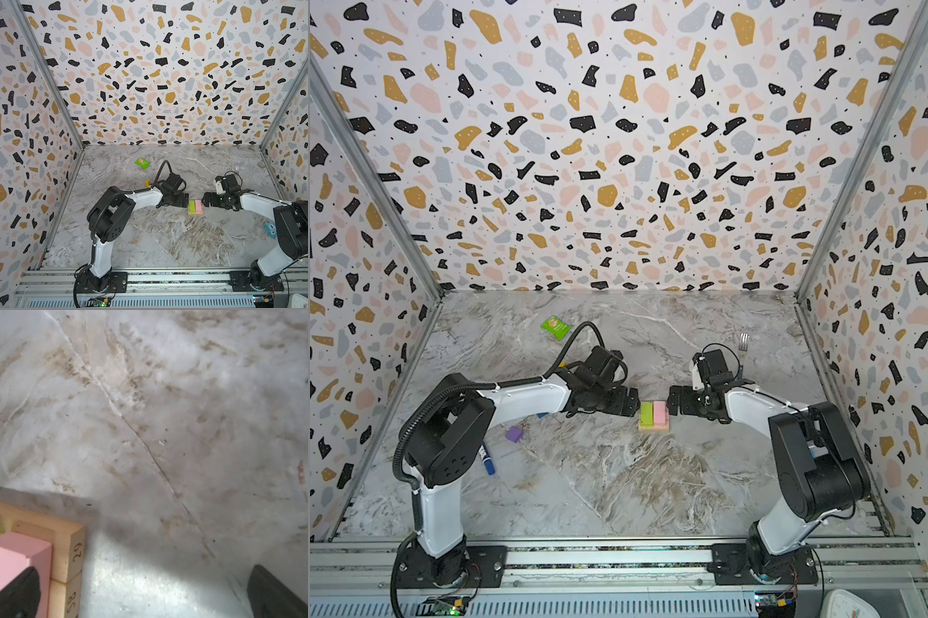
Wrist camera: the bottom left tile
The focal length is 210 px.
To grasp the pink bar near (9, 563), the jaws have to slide left.
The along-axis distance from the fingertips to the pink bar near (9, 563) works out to 0.3 in.
